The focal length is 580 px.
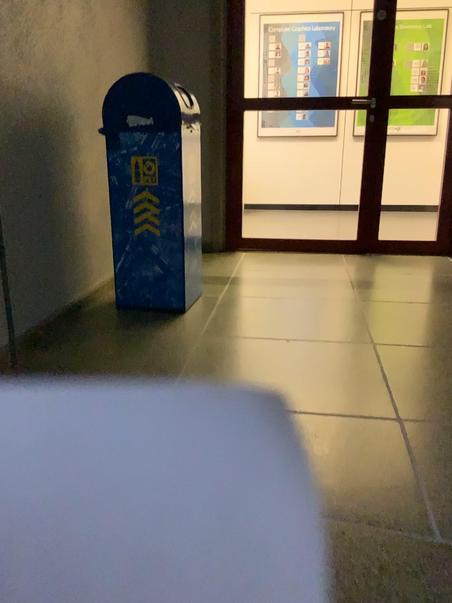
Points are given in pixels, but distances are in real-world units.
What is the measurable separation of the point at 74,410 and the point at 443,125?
336 cm

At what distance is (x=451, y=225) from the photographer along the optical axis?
415cm

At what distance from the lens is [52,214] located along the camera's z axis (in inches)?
100.0

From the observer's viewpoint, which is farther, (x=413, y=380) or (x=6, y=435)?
(x=413, y=380)

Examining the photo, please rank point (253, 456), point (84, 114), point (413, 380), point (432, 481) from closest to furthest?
point (432, 481), point (253, 456), point (413, 380), point (84, 114)

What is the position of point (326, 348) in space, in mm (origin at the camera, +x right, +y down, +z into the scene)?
(412, 190, 2377)

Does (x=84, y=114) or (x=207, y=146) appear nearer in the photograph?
(x=84, y=114)

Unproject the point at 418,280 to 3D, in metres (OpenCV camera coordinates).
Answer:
(1.15, -0.13, 3.47)

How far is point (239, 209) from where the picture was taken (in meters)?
4.35

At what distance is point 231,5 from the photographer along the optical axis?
13.2ft

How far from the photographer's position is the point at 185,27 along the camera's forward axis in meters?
4.05

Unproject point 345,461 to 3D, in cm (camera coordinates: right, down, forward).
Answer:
(32, 44, 157)

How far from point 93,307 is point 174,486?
1555 millimetres

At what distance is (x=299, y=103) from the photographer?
4130mm

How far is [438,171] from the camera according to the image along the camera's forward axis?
412 cm

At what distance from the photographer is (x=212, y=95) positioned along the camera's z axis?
4180 millimetres

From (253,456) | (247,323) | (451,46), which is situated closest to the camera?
(253,456)

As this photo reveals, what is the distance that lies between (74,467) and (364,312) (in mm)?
1705

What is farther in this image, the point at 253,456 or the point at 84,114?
the point at 84,114

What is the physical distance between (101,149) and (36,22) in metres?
0.85

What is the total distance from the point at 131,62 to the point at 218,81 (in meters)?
0.77

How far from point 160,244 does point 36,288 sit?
0.64 metres

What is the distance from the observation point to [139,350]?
7.76 ft
